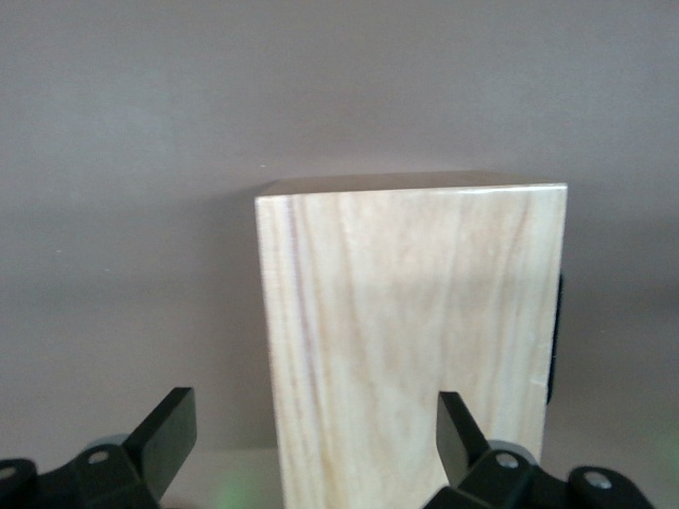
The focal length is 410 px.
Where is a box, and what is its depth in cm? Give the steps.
Position in the image: (408, 338)
Endpoints: (270, 353), (552, 344)
Size in the image = √((552 - 270)² + (353 - 344)²) = 282 px
Real size ≈ 25.9 cm
Distance = focal length · real size / size in the image = 410 · 25.9 / 282 = 37.7 cm
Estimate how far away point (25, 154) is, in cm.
51.5
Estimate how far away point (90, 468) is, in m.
0.10
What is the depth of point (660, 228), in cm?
56.9
